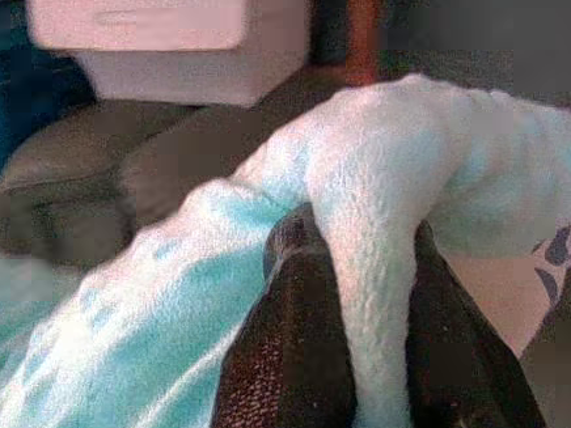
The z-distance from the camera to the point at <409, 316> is 66 millimetres.
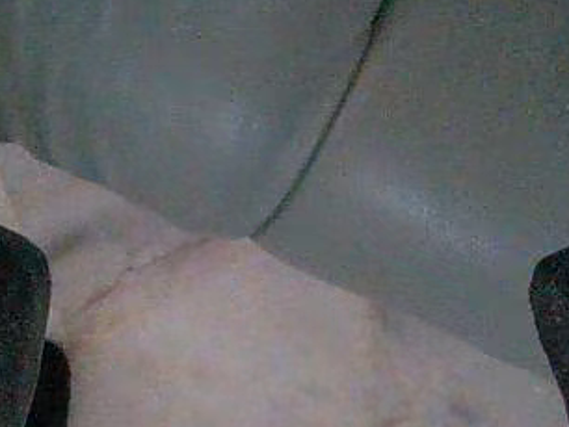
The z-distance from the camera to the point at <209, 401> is 651 millimetres.
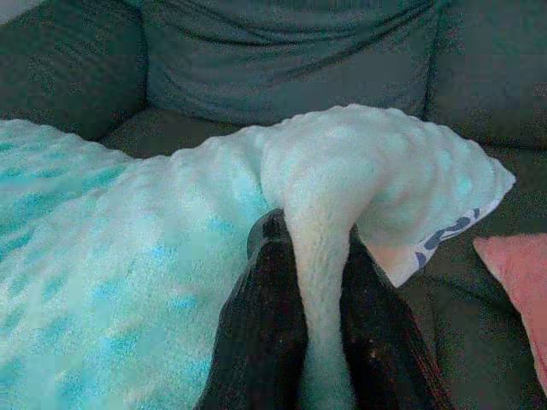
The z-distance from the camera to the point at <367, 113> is 120 millimetres.
